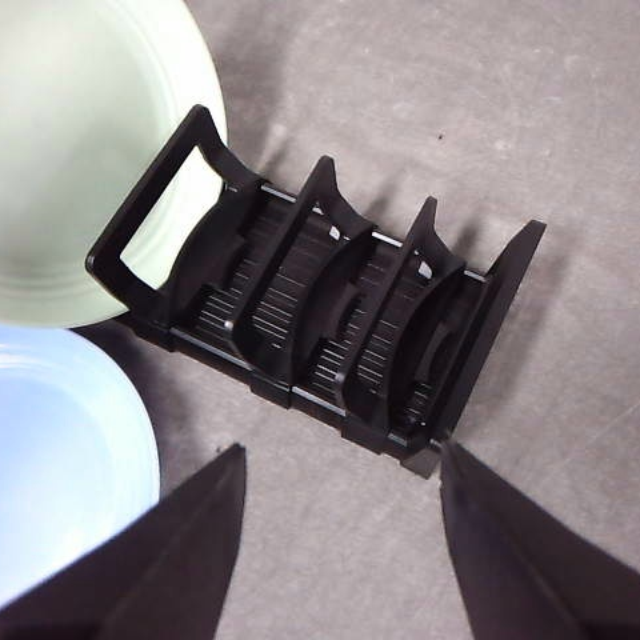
What's the horizontal offset of the blue plate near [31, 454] from the tool tip in this view?
16.4 centimetres to the left
Determine the axial distance between the fingertips and the blue plate.
16.9 centimetres
